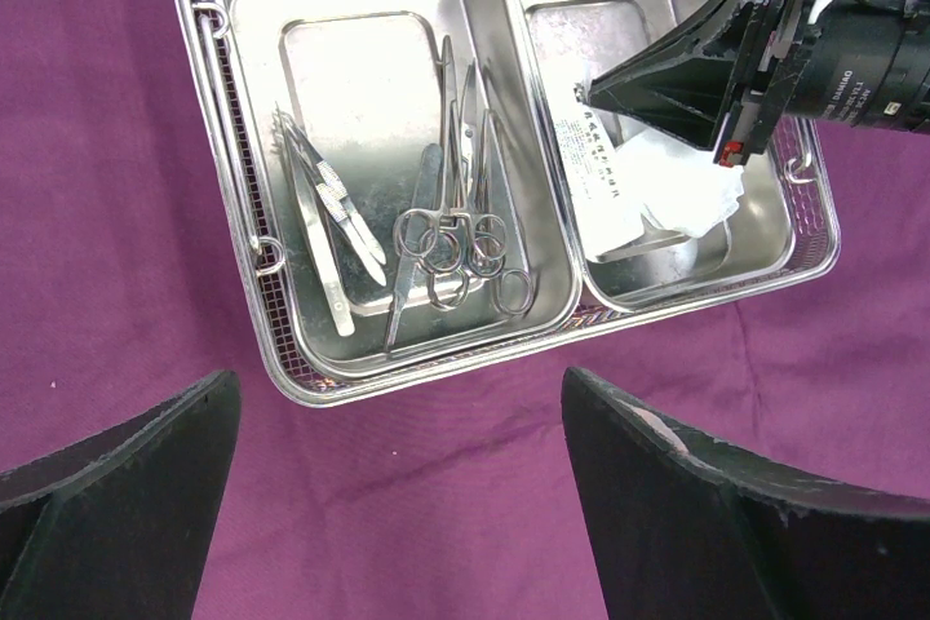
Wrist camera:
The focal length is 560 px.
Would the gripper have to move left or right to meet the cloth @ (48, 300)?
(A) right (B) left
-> B
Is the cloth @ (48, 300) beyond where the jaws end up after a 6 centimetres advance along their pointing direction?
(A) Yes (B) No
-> A
